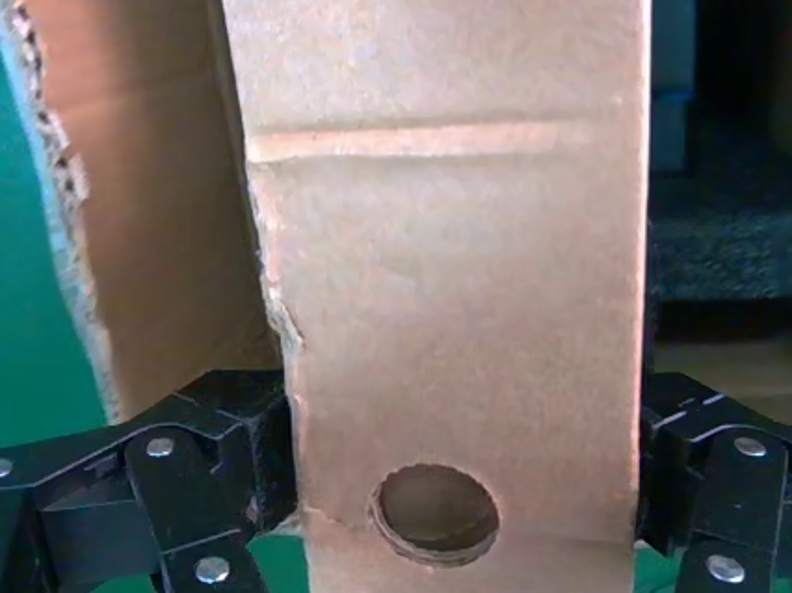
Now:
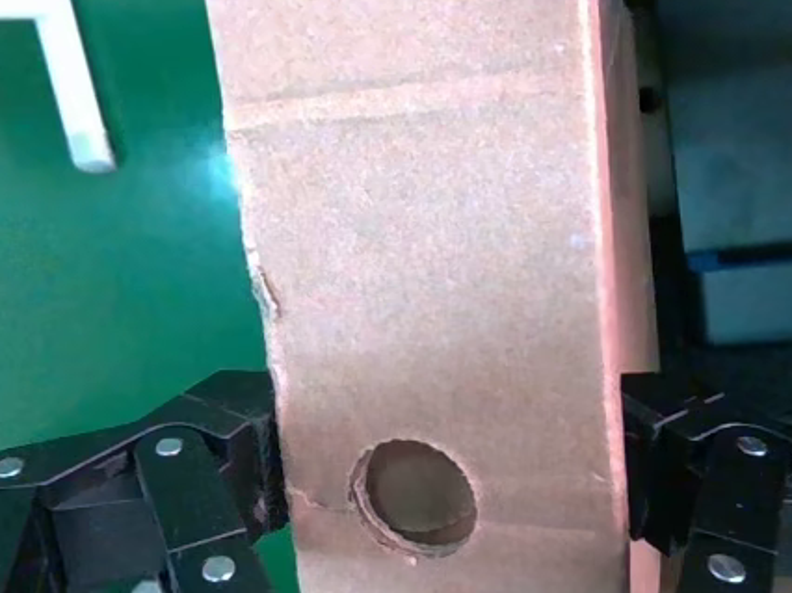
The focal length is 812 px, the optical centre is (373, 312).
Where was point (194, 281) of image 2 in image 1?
[12, 198]
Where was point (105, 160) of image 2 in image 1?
out of view
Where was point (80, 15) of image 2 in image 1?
out of view
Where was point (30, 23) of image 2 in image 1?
out of view
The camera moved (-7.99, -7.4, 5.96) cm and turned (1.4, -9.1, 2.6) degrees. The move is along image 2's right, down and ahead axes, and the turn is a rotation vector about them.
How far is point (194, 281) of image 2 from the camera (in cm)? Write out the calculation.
Same point in image 1: (12, 198)
Lens distortion: small
Without the rotation = (12, 198) rotated by (-1.4, 9.1, -2.6) degrees = (154, 237)
Disparity in y = 237 - 281 = -44 px
Pixels from centre = 237 - 312 = -75 px
Depth = (focal length * move down - pixels from centre * move ahead) / disparity = (812 * (-7.4) - (-75) * 5.96) / (-44) = (-6008.8 - (-447)) / (-44) = -5561.8 / (-44) = 126.4 cm
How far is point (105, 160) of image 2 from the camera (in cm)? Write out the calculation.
Same point in image 1: out of view, so can't triangulate
Estimated depth: about 119.3 cm
